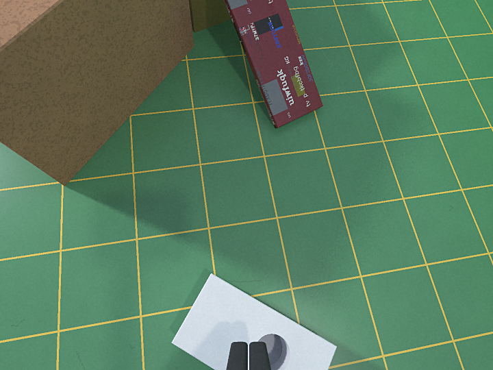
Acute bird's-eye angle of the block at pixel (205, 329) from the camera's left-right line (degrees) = 29
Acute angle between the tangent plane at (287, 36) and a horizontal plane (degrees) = 30
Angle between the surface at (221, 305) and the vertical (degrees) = 90
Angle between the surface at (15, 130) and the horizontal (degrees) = 90
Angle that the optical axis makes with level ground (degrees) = 70
